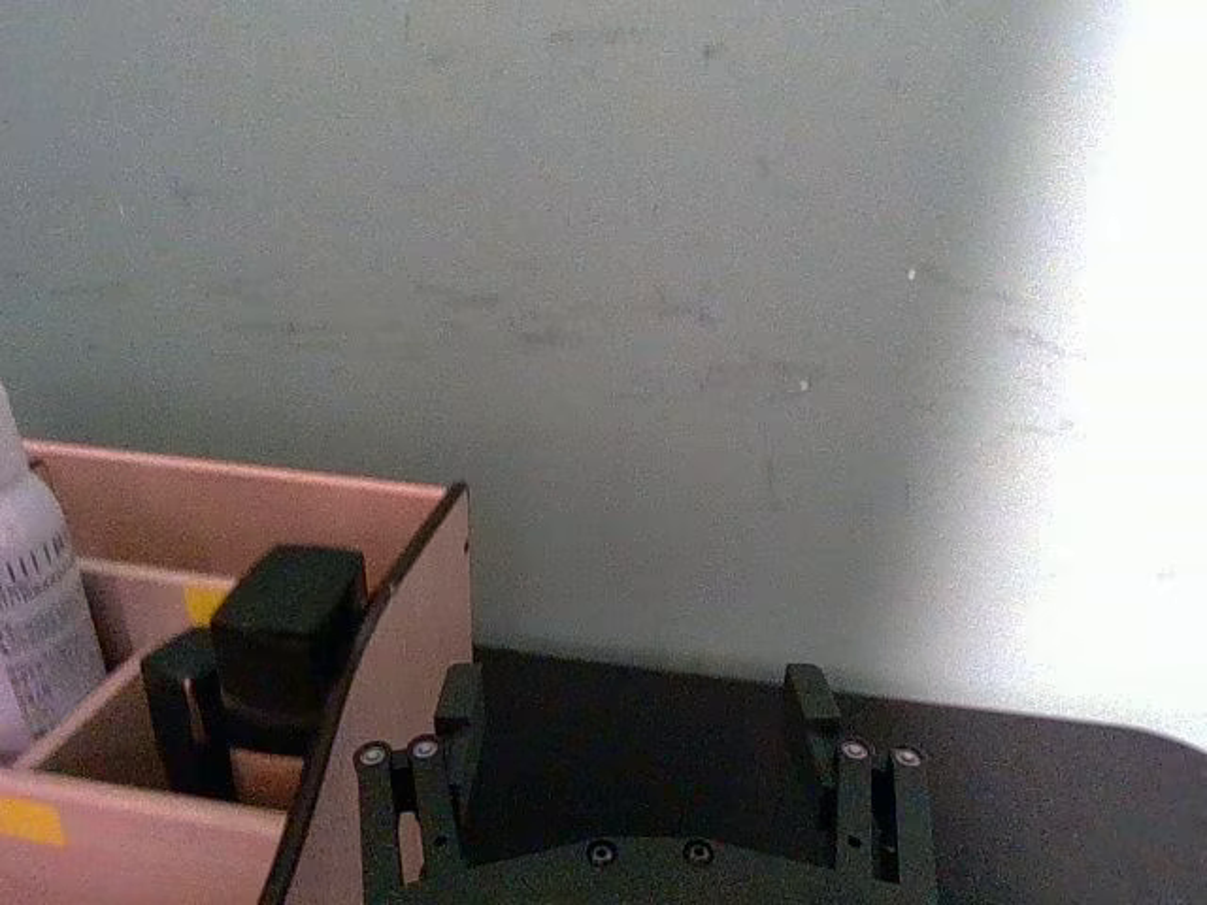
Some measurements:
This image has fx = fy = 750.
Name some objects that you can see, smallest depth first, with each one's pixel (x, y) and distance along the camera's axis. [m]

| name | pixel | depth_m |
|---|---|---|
| black box | [283, 634] | 0.171 |
| black box | [180, 677] | 0.190 |

